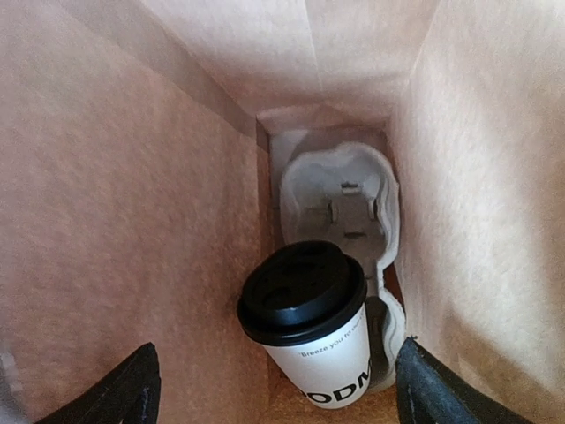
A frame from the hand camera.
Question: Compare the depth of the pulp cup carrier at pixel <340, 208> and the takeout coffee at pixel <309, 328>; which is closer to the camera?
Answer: takeout coffee

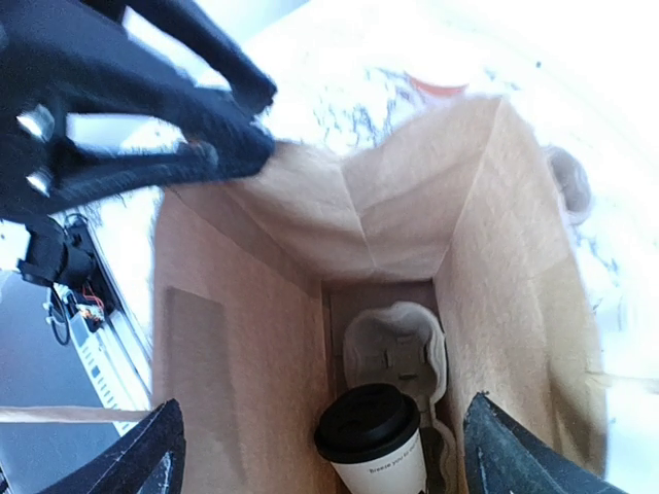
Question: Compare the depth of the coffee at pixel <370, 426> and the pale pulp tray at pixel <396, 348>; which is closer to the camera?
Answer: coffee

